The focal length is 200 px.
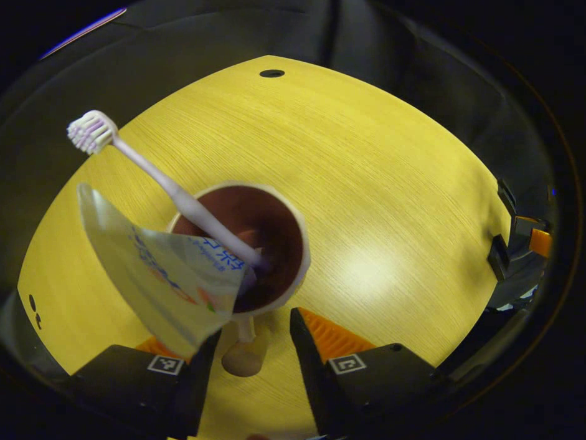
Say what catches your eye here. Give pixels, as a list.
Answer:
- cup (293,214)

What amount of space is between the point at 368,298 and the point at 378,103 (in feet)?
1.234

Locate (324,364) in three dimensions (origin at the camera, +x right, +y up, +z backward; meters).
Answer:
(0.020, -0.077, -0.071)

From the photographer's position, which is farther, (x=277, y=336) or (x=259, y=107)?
(x=259, y=107)

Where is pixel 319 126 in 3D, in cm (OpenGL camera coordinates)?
(4.5, 15.4, -26.0)

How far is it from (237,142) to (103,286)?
29.3cm

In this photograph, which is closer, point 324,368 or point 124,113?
point 324,368

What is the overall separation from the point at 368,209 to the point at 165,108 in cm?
39.9

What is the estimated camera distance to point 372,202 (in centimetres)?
22.4

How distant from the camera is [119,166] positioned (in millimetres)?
221

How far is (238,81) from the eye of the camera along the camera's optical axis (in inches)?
11.87

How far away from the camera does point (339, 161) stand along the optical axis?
24.0cm

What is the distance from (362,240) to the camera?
208 millimetres

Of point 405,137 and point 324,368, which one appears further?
point 405,137

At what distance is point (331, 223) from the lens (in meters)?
0.212

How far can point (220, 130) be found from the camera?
24.9 cm

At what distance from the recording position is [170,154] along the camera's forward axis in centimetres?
23.1

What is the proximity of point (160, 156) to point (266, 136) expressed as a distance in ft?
0.519
